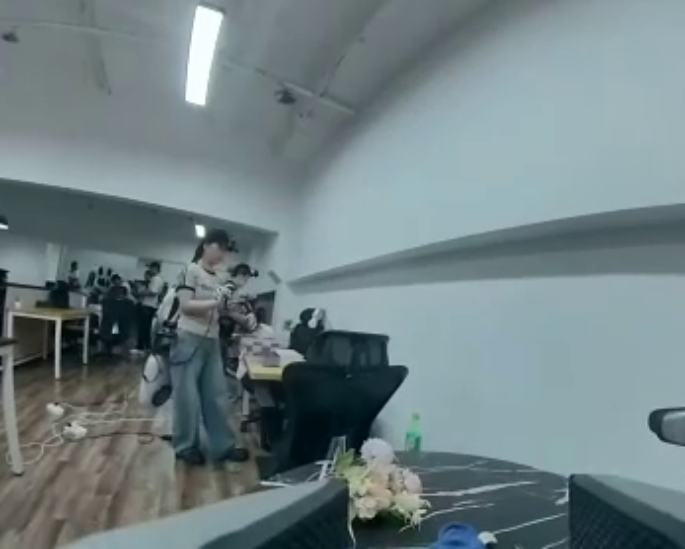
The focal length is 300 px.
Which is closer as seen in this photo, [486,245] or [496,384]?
[496,384]

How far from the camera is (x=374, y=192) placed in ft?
6.955

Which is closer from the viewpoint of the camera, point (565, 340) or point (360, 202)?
point (565, 340)

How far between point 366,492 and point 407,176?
1.691 metres

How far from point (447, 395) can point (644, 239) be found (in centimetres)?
105.1

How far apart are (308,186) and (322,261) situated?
1426mm

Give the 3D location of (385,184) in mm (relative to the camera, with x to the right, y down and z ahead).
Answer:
(263, -596, 1988)

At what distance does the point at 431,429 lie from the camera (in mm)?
1285

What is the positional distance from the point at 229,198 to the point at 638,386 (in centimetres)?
411.0

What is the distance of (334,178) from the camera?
9.712 ft

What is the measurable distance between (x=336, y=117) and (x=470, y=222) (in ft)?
7.693

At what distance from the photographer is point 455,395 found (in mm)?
1196

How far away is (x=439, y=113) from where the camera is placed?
1.636 meters

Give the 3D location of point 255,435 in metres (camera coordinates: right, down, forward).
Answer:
(-0.803, 1.295, 2.379)

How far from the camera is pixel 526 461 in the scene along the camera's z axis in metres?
0.789

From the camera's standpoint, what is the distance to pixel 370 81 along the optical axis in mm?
2475

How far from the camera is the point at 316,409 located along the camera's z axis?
1152 mm

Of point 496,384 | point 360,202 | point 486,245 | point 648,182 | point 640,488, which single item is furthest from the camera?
point 360,202

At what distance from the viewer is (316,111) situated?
2988mm

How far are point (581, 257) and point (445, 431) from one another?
975mm

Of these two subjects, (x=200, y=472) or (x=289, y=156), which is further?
(x=289, y=156)

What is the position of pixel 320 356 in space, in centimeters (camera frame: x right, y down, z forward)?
(-9.0, 30.2, 112.8)

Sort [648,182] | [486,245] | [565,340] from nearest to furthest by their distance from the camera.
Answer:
[648,182]
[565,340]
[486,245]
